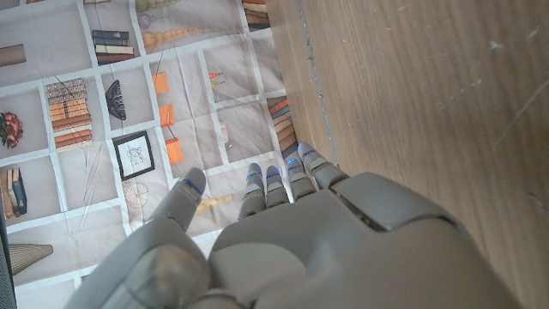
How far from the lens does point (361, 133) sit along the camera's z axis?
0.220 metres

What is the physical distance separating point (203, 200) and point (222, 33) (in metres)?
0.452

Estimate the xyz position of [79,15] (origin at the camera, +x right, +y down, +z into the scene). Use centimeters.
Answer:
(-55.4, -38.4, 55.9)

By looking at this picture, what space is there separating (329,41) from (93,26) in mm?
701

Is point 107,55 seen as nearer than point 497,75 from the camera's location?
No

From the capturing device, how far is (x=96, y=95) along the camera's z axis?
21.54 inches

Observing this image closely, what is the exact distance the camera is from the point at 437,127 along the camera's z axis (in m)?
0.127

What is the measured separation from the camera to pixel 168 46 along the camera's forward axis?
563 millimetres

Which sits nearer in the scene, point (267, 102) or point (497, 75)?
point (497, 75)

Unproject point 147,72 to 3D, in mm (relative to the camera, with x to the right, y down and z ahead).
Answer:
(-355, -231, 558)

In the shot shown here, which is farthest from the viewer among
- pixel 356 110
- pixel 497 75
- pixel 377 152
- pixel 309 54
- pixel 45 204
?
pixel 45 204

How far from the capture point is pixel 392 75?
15.6 centimetres

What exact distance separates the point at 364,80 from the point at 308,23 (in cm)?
16.3

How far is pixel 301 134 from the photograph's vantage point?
1.613ft

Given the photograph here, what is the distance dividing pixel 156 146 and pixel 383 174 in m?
0.555

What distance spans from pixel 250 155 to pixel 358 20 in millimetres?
402

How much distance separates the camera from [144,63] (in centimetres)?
55.9

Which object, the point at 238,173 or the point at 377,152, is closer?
the point at 377,152

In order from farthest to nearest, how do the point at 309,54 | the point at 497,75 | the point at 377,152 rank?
1. the point at 309,54
2. the point at 377,152
3. the point at 497,75

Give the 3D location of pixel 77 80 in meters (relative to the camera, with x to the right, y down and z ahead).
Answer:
(-0.548, -0.206, 0.548)

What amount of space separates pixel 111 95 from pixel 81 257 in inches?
16.25

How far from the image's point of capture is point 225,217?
1.730ft

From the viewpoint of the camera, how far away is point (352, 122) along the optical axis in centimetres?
23.2
